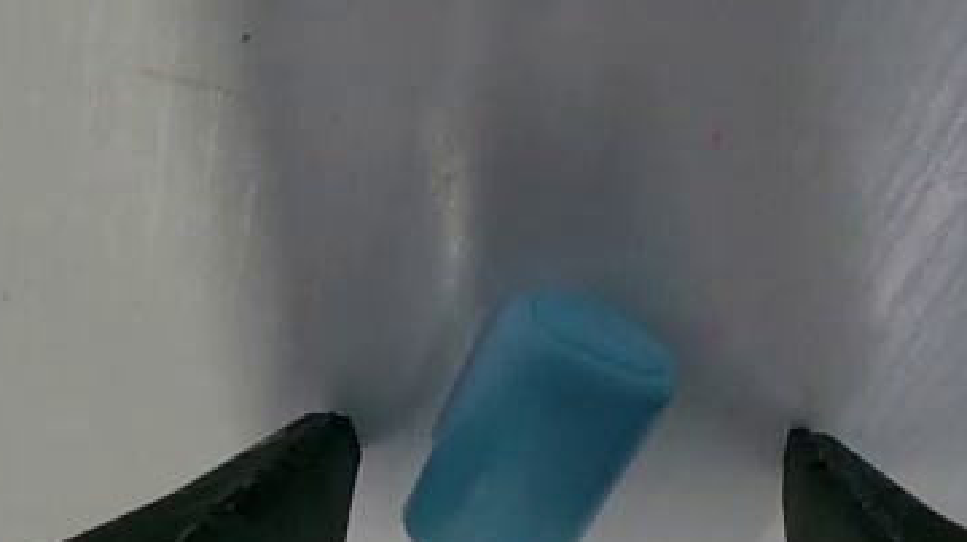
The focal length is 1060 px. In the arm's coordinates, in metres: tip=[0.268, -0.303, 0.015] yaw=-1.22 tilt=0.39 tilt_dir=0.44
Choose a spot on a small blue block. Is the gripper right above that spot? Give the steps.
Small blue block: pixel (560, 395)
Where the gripper would land: (561, 449)
Gap right in the image: about 0.001 m
Gap up in the image: about 0.018 m
Image right, in the arm's axes = (cos(yaw), sin(yaw)) = (cos(-1.22), sin(-1.22)) = (0.344, -0.939)
Image up, in the arm's axes = (-sin(yaw), cos(yaw)) = (0.939, 0.344)
Move = gap right * image right + gap up * image up = 0.001 * (0.344, -0.939) + 0.018 * (0.939, 0.344) = (0.017, 0.005) m
Target = tip + move = (0.268, -0.303) + (0.017, 0.005) = (0.285, -0.298) m
Length of the move = sqrt(0.017^2 + 0.005^2) = 0.018 m
Lined up (within 0.02 m)? 0.018 < 0.02, so yes
